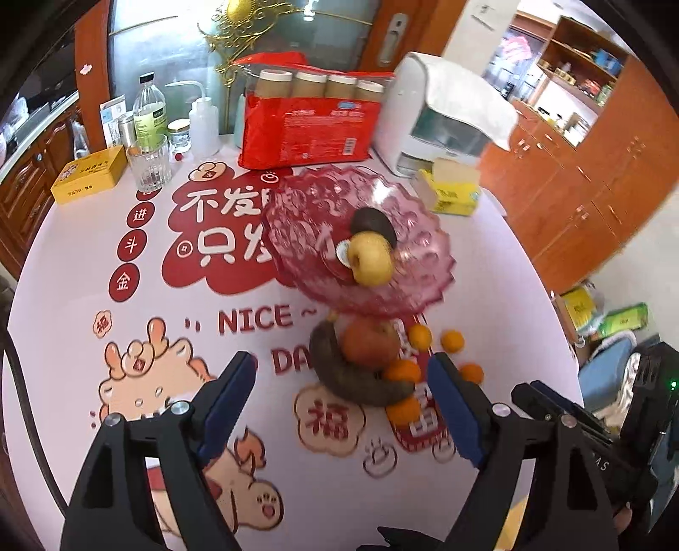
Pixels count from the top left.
[request] Camera-to-blackened banana at column 352, row 382 range?
(A) 10 inches
(B) 16 inches
[reply] (A)
[request] How far back from the lens is the yellow tissue box at column 454, row 191?
(A) 19 inches
(B) 41 inches
(C) 86 inches
[reply] (A)
[request] What is the depth value of the cloth at column 469, row 92?
(A) 4 inches
(B) 7 inches
(C) 14 inches
[reply] (C)
